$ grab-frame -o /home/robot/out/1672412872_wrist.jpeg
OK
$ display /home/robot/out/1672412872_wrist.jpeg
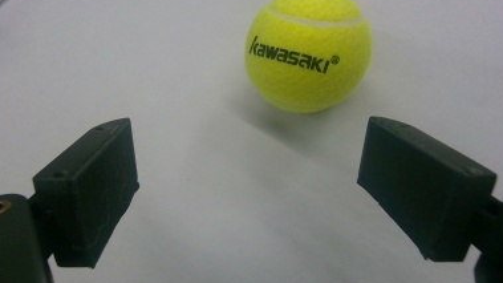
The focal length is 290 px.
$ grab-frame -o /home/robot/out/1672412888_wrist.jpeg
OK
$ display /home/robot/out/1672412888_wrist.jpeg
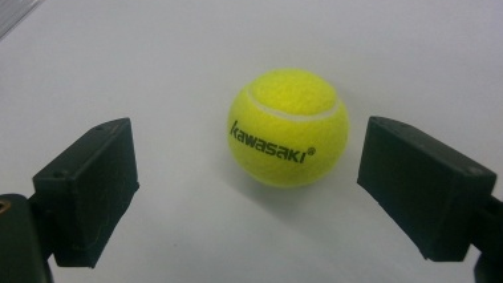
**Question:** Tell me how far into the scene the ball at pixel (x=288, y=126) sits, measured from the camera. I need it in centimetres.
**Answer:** 13.4 cm

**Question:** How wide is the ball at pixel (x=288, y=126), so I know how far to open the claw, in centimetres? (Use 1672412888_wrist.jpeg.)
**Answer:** 6.2 cm

